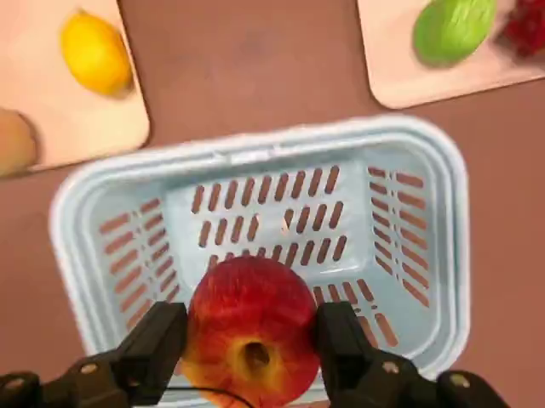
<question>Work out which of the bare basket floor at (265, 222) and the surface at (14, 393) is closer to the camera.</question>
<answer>surface at (14, 393)</answer>
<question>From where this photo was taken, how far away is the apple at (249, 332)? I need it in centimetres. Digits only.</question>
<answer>12.6</answer>
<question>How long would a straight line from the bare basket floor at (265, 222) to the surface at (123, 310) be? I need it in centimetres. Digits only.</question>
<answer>19.9</answer>
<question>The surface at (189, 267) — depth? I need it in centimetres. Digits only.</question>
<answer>44.5</answer>
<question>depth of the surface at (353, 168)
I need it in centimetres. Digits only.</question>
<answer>42.0</answer>
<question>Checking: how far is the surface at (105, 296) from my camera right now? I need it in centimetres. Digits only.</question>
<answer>27.9</answer>
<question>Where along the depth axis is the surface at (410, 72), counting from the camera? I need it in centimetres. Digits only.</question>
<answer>39.3</answer>
